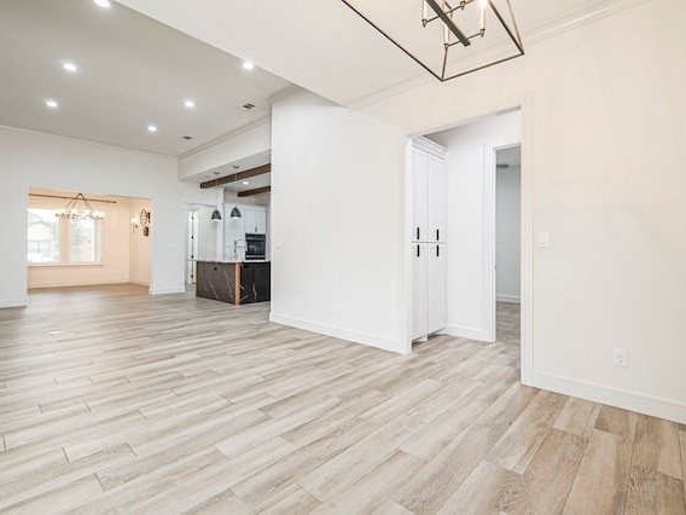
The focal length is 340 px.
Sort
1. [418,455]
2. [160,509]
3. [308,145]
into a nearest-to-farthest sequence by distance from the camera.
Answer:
[160,509] → [418,455] → [308,145]

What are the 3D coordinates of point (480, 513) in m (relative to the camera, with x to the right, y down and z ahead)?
(0.57, 1.08, 1.46)

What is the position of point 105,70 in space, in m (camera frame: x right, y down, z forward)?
(-3.06, -2.40, 4.29)

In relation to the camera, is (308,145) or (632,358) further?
(308,145)

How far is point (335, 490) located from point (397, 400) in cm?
106

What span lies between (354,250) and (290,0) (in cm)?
252

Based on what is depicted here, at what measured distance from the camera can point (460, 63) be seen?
3.19 metres

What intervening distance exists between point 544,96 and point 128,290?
987 cm

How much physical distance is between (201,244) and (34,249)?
466 cm

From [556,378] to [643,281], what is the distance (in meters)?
0.94

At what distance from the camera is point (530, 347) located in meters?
2.87

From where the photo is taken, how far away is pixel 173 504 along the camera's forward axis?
144 cm

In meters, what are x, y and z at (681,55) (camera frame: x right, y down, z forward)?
(2.21, -1.32, 2.31)

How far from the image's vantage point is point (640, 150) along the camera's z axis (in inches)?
95.9

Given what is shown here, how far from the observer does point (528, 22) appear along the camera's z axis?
105 inches

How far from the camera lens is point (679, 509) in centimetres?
153

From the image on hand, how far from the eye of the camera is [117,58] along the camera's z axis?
401cm

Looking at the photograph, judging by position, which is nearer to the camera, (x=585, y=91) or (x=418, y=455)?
(x=418, y=455)

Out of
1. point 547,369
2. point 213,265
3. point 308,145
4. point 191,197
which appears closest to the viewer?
point 547,369

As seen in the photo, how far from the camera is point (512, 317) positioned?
231 inches

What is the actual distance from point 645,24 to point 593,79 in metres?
0.39

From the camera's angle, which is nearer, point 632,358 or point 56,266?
point 632,358

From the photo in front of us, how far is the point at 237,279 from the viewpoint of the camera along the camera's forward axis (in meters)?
6.90
